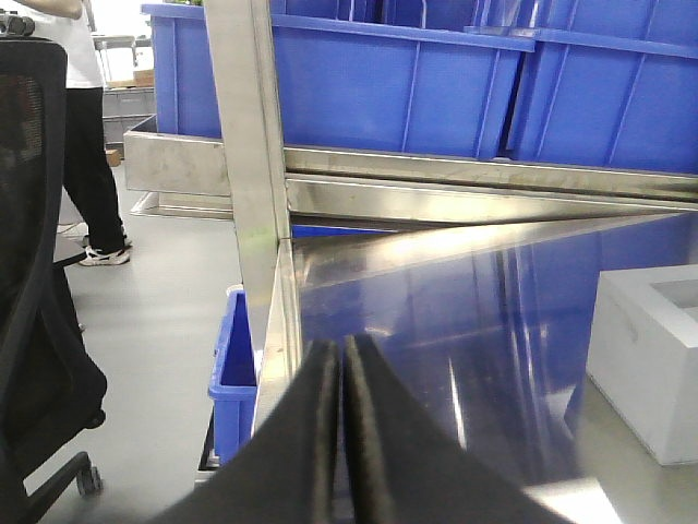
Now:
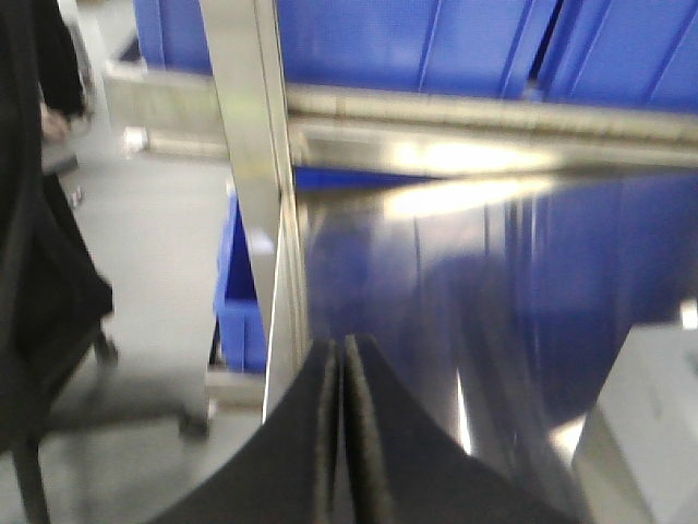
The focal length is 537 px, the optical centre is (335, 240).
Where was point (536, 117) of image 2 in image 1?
[509, 173]
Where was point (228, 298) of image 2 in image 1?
[224, 380]
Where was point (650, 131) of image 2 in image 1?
[614, 187]
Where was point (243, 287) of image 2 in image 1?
[241, 376]
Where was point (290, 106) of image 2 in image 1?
[288, 162]
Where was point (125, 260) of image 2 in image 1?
[119, 385]
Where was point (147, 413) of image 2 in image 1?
out of view
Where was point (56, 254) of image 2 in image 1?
[55, 338]
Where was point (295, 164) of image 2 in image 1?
[292, 212]
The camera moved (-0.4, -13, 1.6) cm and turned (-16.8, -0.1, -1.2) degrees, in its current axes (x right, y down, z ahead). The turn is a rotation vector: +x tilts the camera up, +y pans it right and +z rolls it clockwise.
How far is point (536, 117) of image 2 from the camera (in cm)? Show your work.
In image 1: (509, 173)
Lens distortion: small
With the camera's turn undone = (509, 173) rotated by (16.8, 0.1, 1.2) degrees = (528, 6)
Shift in y = 6 − 117 = -111 px
Pixels from centre = 6 − 240 = -234 px
Depth = (focal length × move down − pixels from centre × move ahead) / shift = (537 × (-13) − (-234) × 1.6) / (-111) = (-6981 − (-374.4)) / (-111) = -6606.6 / (-111) = 59.5 cm
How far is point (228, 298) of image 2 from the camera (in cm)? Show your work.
In image 1: (224, 380)
Lens distortion: small
With the camera's turn undone = (224, 380) rotated by (16.8, 0.1, 1.2) degrees = (227, 217)
Shift in y = 217 − 298 = -81 px
Pixels from centre = 217 − 240 = -23 px
Depth = (focal length × move down − pixels from centre × move ahead) / shift = (537 × (-13) − (-23) × 1.6) / (-81) = (-6981 − (-36.8)) / (-81) = -6944.2 / (-81) = 85.7 cm
